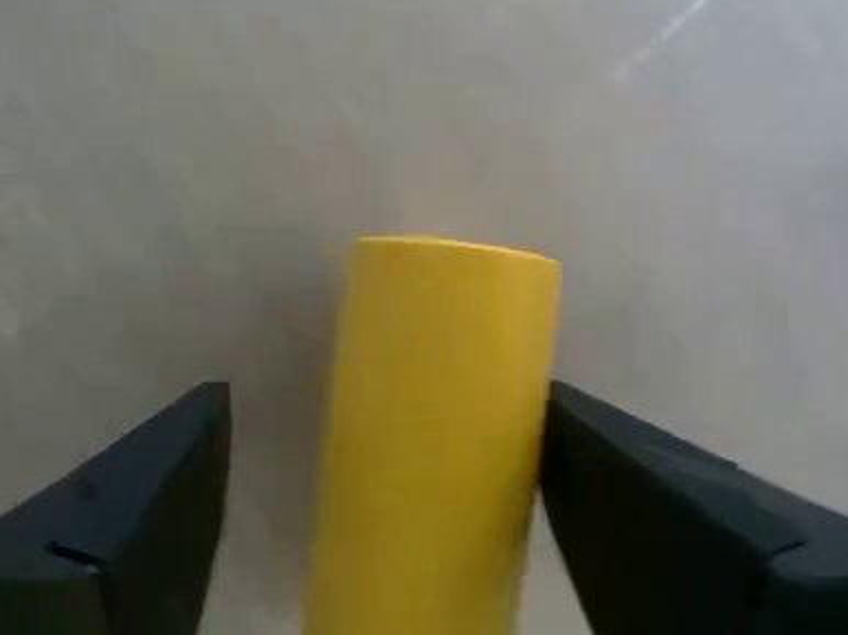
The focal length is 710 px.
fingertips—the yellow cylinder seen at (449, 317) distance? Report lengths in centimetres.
2.5 centimetres

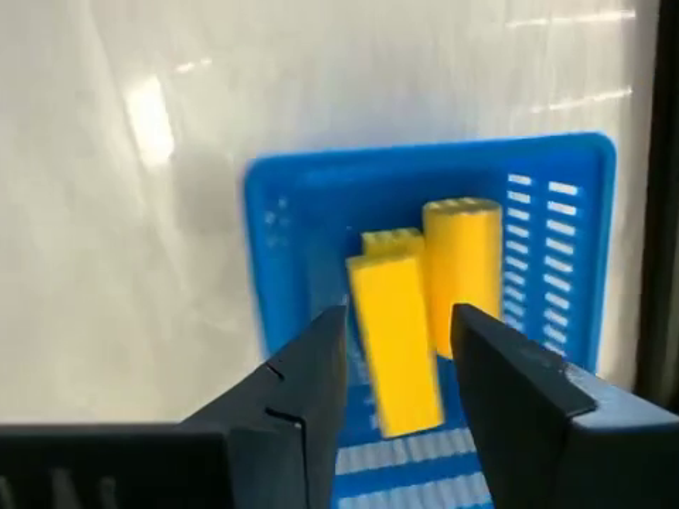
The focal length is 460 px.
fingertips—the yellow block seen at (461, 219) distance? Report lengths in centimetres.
6.4 centimetres

